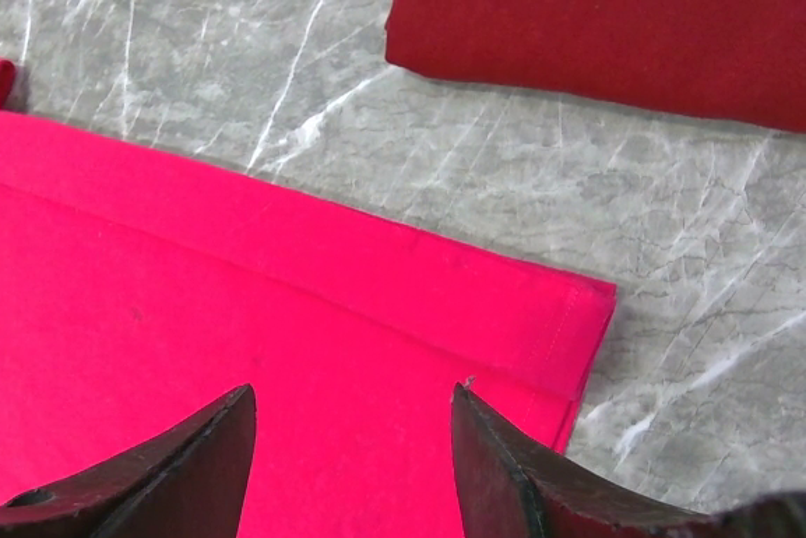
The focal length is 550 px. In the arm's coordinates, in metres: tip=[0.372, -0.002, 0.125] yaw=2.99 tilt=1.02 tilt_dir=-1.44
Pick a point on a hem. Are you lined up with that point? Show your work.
Hem: at (569, 315)
Spot straight below the gripper: (463, 391)
Gap right in the picture: about 0.047 m
Gap up in the picture: about 0.032 m
Picture right, in the arm's axes = (cos(yaw), sin(yaw)) = (cos(2.99), sin(2.99)) = (-0.989, 0.151)
Picture up, in the arm's axes = (-sin(yaw), cos(yaw)) = (-0.151, -0.989)
Move = gap right * picture right + gap up * picture up = 0.047 * (-0.989, 0.151) + 0.032 * (-0.151, -0.989) = (-0.051, -0.025) m
New position = tip + move = (0.372, -0.002) + (-0.051, -0.025) = (0.321, -0.027) m
Distance to move = sqrt((-0.051)^2 + (-0.025)^2) = 0.057 m
Lined up (within 0.02 m)? 0.057 >= 0.02, so no
